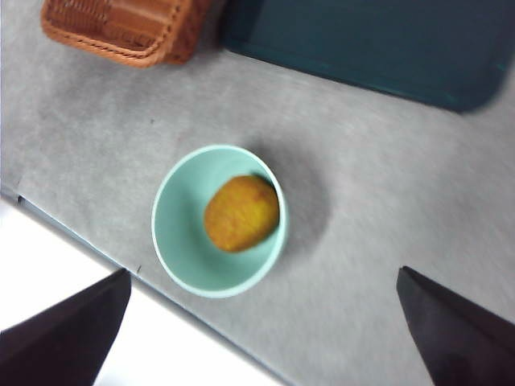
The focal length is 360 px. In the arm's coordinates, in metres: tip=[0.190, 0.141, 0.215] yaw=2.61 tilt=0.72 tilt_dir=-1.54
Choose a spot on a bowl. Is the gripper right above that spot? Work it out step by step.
Bowl: at (173, 240)
Going straight down, the gripper lands at: (362, 277)
Error right in the image ~ -0.153 m
Error up in the image ~ 0.029 m
Image right, in the arm's axes = (cos(yaw), sin(yaw)) = (cos(2.61), sin(2.61)) = (-0.862, 0.507)
Image up, in the arm's axes = (-sin(yaw), cos(yaw)) = (-0.507, -0.862)
Move = error right * image right + error up * image up = -0.153 * (-0.862, 0.507) + 0.029 * (-0.507, -0.862) = (0.117, -0.103) m
Target = tip + move = (0.190, 0.141) + (0.117, -0.103) = (0.307, 0.038) m
Length of the move = sqrt(0.117**2 + (-0.103)**2) = 0.156 m
Lined up (within 0.02 m)? 0.156 >= 0.02, so no
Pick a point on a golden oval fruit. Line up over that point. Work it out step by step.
Golden oval fruit: at (241, 213)
Going straight down, the gripper lands at: (362, 277)
Error right in the image ~ -0.084 m
Error up in the image ~ 0.049 m
Image right, in the arm's axes = (cos(yaw), sin(yaw)) = (cos(2.61), sin(2.61)) = (-0.862, 0.507)
Image up, in the arm's axes = (-sin(yaw), cos(yaw)) = (-0.507, -0.862)
Move = error right * image right + error up * image up = -0.084 * (-0.862, 0.507) + 0.049 * (-0.507, -0.862) = (0.048, -0.085) m
Target = tip + move = (0.190, 0.141) + (0.048, -0.085) = (0.238, 0.056) m
Length of the move = sqrt(0.048**2 + (-0.085)**2) = 0.098 m
Lined up before moving (within 0.02 m)? 0.098 >= 0.02, so no
